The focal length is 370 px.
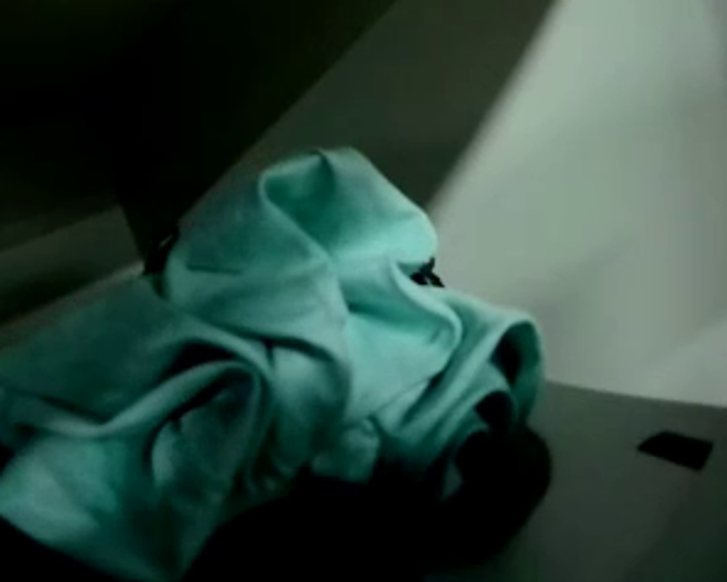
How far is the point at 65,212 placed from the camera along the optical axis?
0.23 metres

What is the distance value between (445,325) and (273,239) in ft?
0.15

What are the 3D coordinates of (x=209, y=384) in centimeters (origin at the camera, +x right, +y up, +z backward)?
(-3.1, -2.1, -7.7)

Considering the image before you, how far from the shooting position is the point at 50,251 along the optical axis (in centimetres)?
22.7

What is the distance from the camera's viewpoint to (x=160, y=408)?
7.3cm

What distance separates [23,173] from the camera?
198 millimetres

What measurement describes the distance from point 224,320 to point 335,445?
0.124 feet

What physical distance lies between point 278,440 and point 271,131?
0.14m

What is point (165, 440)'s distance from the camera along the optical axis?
0.07 metres

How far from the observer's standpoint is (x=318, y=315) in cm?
8.4

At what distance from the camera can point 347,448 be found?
88 millimetres

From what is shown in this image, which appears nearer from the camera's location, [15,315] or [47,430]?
[47,430]

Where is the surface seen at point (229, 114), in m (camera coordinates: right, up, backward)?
(-0.066, 0.090, -0.167)

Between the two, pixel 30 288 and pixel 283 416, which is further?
pixel 30 288

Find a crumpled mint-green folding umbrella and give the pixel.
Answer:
(266, 367)

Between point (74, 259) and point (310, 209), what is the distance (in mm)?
264

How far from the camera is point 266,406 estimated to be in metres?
0.08
